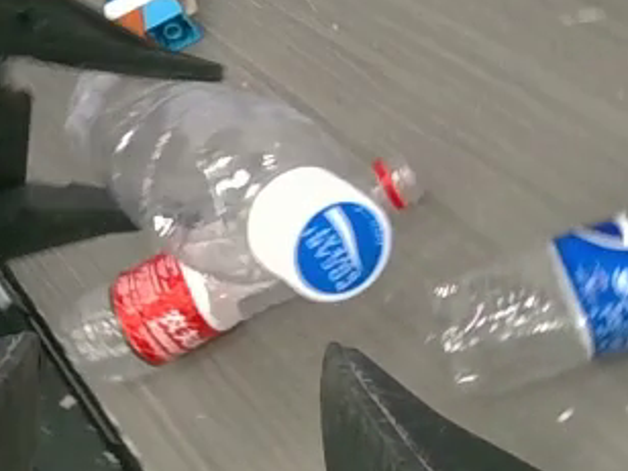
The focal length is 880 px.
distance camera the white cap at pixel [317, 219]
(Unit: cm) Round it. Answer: Roughly 22 centimetres
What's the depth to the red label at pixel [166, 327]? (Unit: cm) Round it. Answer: Roughly 50 centimetres
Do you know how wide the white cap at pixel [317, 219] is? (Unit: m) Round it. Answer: Roughly 0.04 metres
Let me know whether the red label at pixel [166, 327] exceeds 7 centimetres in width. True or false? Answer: False
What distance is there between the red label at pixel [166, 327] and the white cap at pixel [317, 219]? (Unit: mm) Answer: Roughly 297 millimetres
